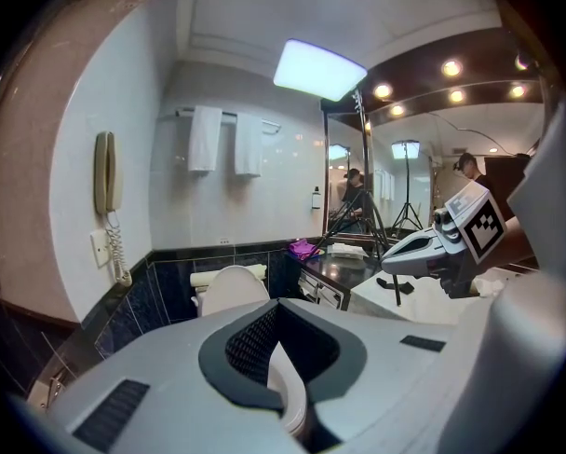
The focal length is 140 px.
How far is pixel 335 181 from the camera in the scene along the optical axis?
1111 millimetres

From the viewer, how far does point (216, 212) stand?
0.720 metres

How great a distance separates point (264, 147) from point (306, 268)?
76.6 cm

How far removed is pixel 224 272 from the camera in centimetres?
60.5

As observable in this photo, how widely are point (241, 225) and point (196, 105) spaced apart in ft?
2.285

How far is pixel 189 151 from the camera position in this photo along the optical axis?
546 mm

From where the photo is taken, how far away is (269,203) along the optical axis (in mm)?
870

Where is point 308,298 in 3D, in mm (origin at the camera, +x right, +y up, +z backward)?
(153, -424, -776)

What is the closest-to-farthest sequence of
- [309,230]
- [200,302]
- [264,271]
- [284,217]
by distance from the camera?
[200,302]
[264,271]
[284,217]
[309,230]

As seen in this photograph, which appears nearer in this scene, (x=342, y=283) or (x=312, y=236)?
(x=342, y=283)

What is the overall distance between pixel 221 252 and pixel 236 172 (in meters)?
0.447

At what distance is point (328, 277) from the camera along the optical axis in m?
0.647

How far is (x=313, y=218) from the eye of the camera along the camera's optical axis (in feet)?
3.477

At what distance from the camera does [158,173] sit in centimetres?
54.1

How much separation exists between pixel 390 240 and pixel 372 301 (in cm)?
62.3

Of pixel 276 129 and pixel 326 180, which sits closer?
pixel 276 129

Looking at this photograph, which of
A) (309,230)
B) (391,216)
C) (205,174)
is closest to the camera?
(205,174)

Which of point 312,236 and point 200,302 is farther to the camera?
point 312,236

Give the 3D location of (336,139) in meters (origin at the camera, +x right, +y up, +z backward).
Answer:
(0.466, 0.756, -1.070)

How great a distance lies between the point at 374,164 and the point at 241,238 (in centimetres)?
124.2

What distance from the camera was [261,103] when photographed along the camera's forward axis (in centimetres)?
73.7

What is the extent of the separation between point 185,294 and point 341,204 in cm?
131.9

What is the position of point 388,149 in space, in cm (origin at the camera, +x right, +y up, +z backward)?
(109.9, 79.9, -116.9)
